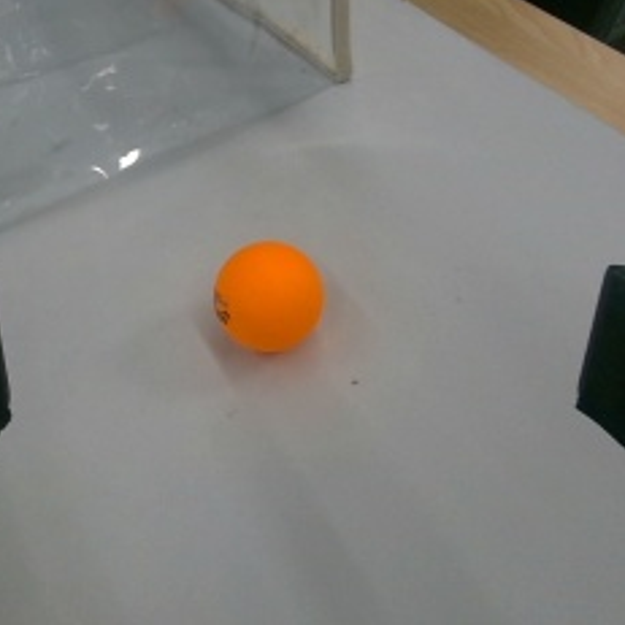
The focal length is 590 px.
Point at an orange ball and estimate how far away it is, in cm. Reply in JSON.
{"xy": [269, 285], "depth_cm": 20.1}
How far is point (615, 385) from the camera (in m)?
0.08
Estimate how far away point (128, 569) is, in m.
0.18
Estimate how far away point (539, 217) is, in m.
0.27
